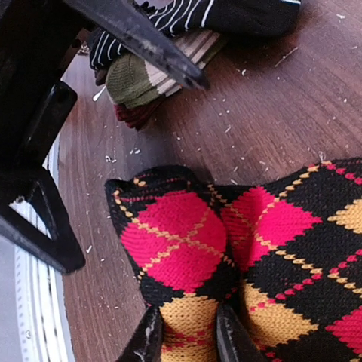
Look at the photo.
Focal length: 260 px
Operator: Can you tell how far the tabletop near (333, 113) is from the camera?
Robot: 9.9 cm
Operator: Which is more close to camera, the spot at pixel (77, 337) or the spot at pixel (133, 233)?
Robot: The spot at pixel (133, 233)
Operator: What's the camera's distance to the spot at pixel (327, 111)?
Robot: 10.1 cm
